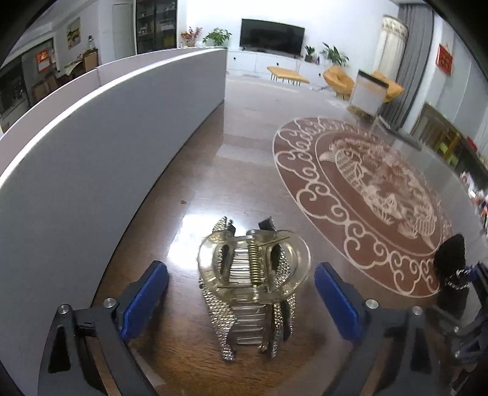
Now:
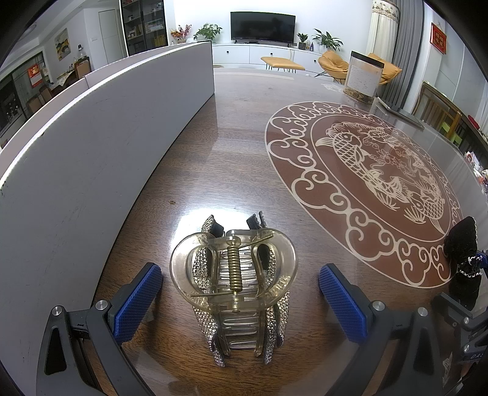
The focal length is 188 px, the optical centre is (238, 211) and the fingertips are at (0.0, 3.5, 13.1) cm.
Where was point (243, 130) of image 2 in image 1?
[251, 139]
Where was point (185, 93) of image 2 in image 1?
[200, 98]
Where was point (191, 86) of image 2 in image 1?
[206, 91]
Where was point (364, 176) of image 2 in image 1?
[363, 191]
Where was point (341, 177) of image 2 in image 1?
[341, 191]
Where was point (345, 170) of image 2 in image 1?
[345, 185]
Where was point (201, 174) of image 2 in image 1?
[211, 178]
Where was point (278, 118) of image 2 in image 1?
[285, 131]
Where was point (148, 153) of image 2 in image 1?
[162, 153]
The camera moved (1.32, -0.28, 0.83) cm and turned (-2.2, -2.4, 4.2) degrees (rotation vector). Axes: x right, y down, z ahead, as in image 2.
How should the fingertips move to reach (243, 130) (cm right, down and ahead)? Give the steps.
Same point in image 1: (251, 139)
Lens distortion: small
Corrected for the turn = (251, 139) rotated by (2.2, 2.4, -4.2) degrees = (254, 129)
Disparity in x = 254 - 243 = 11 px
Pixels from centre = 254 - 238 = 16 px
Depth = (focal length × move right - pixels from centre × move ahead) / disparity = (188 × 1.32 - 16 × 0.83) / 11 = (248.16 - 13.28) / 11 = 234.88 / 11 = 21.4 cm
Right of the camera ≈ 0.5 cm
Down from the camera ≈ -9.9 cm
Offset = (right, down, depth) - fingertips = (0.5, -9.9, 21.4) - (0.0, 3.5, 13.1) = (0.5, -13.4, 8.3) cm
Would the fingertips close on that exact spot? no
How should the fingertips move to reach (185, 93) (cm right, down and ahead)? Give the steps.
Same point in image 1: (200, 98)
Lens distortion: too large to triangulate
Depth by eye ≈ 19.0 cm
Right of the camera ≈ -6.4 cm
Down from the camera ≈ -14.3 cm
Offset = (right, down, depth) - fingertips = (-6.4, -14.3, 19.0) - (0.0, 3.5, 13.1) = (-6.4, -17.8, 5.9) cm
Would the fingertips close on that exact spot? no
